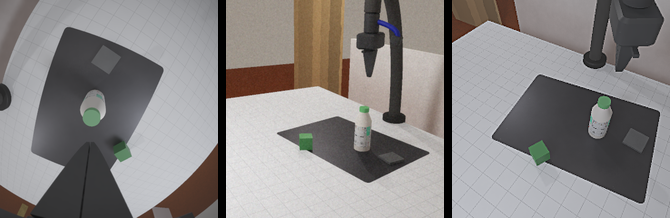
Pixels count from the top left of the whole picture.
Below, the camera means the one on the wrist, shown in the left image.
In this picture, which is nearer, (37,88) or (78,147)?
(37,88)

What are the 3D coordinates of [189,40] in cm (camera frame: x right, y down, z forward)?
(25.4, -20.9, 30.2)

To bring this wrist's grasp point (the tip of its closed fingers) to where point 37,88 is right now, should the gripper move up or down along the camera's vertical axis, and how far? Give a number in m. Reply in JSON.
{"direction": "up", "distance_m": 0.094}

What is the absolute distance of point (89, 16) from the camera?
27.1 cm

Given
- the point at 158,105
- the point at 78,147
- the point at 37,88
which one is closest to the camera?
the point at 37,88

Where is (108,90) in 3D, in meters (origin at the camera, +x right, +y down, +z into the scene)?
(0.000, -0.049, 0.336)

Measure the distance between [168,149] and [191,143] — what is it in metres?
0.11

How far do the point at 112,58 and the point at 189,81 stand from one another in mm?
252

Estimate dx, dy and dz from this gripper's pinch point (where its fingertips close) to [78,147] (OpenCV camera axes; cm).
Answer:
(-7.9, 8.9, 27.0)

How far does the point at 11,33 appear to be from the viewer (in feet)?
1.35

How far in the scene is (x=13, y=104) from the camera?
328 millimetres

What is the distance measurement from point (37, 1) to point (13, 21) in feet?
0.61

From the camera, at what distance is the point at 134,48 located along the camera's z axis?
0.31m

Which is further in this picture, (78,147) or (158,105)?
(78,147)

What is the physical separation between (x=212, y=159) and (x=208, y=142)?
164.7cm

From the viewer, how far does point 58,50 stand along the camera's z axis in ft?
0.96

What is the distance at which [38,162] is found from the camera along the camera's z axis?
402mm

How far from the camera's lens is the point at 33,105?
0.34 m

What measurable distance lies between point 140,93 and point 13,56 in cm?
39.1

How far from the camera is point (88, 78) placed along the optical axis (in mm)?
323

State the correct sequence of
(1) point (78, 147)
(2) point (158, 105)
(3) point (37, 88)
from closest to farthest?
1. (3) point (37, 88)
2. (2) point (158, 105)
3. (1) point (78, 147)

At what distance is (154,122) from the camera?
0.38 metres

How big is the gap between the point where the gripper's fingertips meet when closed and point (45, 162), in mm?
393

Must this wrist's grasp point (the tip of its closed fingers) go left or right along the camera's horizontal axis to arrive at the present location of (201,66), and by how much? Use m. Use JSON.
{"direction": "right", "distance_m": 0.321}

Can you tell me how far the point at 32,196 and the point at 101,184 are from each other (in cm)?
72.3

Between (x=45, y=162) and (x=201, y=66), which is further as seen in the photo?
(x=45, y=162)

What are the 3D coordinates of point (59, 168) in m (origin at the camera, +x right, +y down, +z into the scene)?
(-0.179, 0.224, 0.414)
